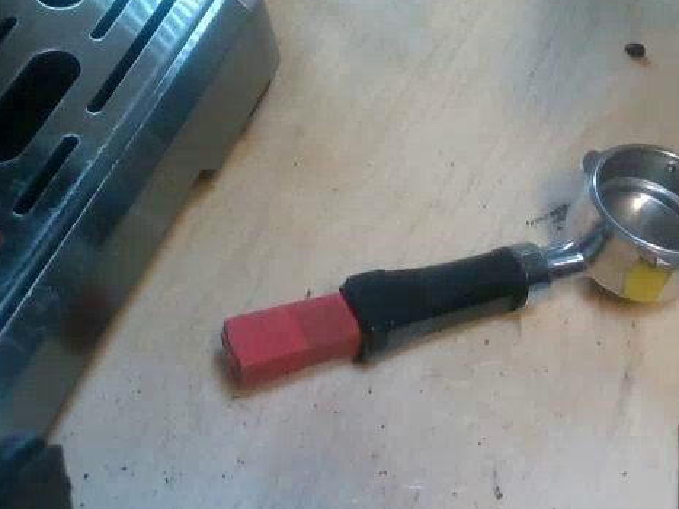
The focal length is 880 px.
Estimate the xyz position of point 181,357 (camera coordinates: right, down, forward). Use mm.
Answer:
(-60, 39, 333)

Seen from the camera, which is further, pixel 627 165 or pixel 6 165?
pixel 627 165

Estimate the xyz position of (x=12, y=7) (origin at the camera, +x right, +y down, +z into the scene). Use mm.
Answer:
(-125, -94, 346)

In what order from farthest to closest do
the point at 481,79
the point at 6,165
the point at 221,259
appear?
the point at 481,79 > the point at 221,259 > the point at 6,165

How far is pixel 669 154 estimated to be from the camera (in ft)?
1.199

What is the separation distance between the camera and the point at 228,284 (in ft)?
1.156

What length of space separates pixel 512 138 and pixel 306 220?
10.9 centimetres

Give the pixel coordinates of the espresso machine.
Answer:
[34,160]

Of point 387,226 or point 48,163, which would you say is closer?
point 48,163

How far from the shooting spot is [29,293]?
0.280 metres

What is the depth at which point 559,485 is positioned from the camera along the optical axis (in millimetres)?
320

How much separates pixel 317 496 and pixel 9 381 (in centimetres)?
11.1

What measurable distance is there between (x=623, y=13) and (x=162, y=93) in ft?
0.863

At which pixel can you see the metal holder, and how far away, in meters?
(455, 298), 0.331 meters

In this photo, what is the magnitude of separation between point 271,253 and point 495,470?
0.407ft

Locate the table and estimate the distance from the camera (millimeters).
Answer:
[455, 87], 426 millimeters

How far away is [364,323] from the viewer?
12.49 inches

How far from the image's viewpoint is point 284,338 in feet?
1.025

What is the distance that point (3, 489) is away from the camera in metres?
0.098

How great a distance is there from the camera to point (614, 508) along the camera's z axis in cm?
31.7
